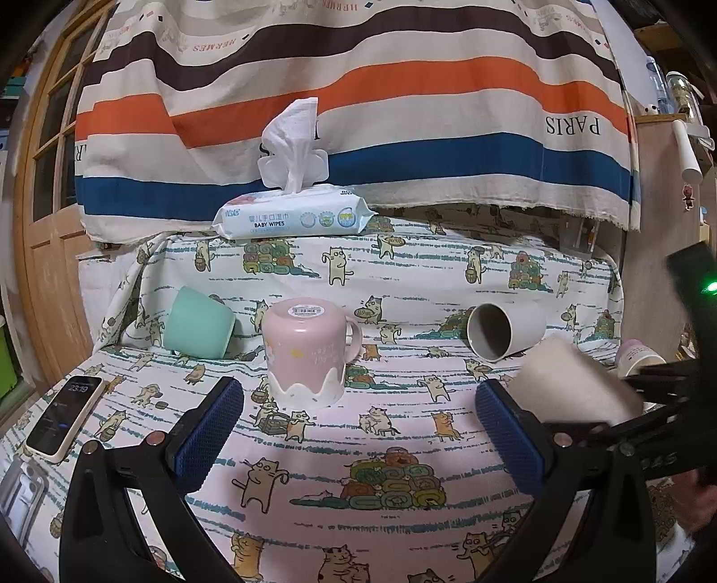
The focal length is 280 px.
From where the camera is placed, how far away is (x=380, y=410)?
0.854ft

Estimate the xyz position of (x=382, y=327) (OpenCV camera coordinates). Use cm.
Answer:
(3.8, 4.0, 39.8)

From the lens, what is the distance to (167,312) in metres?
0.371

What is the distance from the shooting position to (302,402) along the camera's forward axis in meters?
0.252

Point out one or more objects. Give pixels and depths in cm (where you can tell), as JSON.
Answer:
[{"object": "pink mug", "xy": [309, 350], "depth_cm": 23.6}, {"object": "phone", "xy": [63, 415]}, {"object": "mint cup", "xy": [199, 327], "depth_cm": 31.4}, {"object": "cat-print cloth", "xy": [403, 404], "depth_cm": 26.7}, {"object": "grey mug", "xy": [503, 329]}, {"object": "baby wipes pack", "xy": [292, 215], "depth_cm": 33.8}]

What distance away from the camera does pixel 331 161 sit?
1.329ft

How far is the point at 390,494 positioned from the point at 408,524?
0.030m

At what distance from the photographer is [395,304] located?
1.249 feet

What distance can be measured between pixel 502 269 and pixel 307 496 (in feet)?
1.264

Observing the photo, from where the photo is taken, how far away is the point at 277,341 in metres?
0.236

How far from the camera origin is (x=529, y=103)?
282 mm

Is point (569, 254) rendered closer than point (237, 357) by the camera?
No

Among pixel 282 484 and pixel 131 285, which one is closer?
pixel 282 484

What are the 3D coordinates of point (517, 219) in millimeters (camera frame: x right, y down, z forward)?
(359, -180, 522)

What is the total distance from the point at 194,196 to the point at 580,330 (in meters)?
0.748

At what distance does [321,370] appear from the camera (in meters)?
0.246

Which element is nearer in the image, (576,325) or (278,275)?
(278,275)

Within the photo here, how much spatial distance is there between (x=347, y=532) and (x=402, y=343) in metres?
0.287
